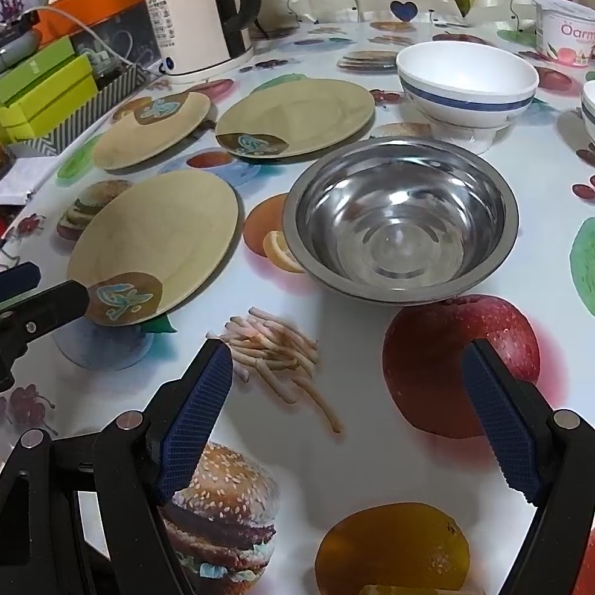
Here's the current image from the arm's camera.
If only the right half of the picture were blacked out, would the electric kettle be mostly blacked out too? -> no
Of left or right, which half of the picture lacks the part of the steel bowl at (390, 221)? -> left
